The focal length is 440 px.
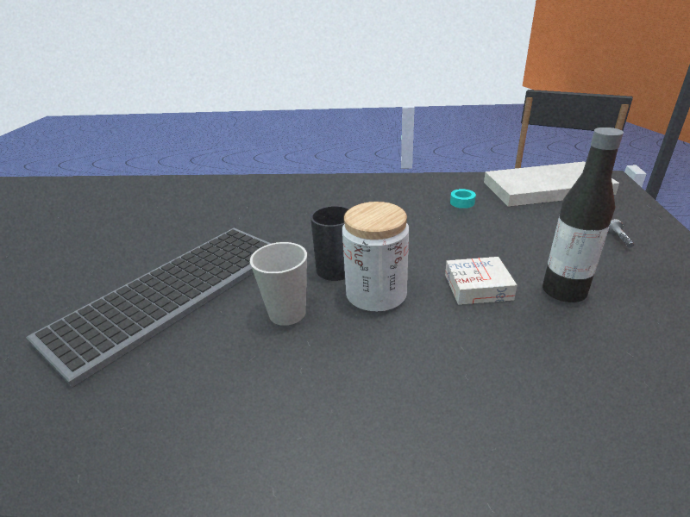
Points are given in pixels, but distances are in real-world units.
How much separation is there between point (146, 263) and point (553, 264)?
64.5 centimetres

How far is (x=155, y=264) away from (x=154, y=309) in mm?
153

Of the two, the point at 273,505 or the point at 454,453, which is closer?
the point at 273,505

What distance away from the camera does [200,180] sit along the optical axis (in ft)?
3.46

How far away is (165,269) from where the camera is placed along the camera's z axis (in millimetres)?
707

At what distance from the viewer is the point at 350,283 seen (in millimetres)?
609

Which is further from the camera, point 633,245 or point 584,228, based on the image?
point 633,245

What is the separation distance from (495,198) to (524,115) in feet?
4.52

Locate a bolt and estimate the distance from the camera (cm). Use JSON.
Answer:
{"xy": [617, 229], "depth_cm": 74.1}

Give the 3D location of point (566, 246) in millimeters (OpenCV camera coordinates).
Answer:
(290, -16, 579)

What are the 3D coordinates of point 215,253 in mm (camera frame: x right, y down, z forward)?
(-217, -8, 739)

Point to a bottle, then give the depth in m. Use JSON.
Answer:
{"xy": [584, 222], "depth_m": 0.550}

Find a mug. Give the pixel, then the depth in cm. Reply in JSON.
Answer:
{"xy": [329, 241], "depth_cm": 64.8}

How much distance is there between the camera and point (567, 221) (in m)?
0.56

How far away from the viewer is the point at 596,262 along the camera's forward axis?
23.05 inches

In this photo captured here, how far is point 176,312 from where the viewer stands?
0.62 m

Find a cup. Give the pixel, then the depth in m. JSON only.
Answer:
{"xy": [284, 284], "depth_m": 0.558}

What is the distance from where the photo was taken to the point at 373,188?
96.7 cm

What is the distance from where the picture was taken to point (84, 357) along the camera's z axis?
1.803 ft

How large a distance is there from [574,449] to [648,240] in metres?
0.47

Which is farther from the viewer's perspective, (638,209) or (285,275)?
(638,209)
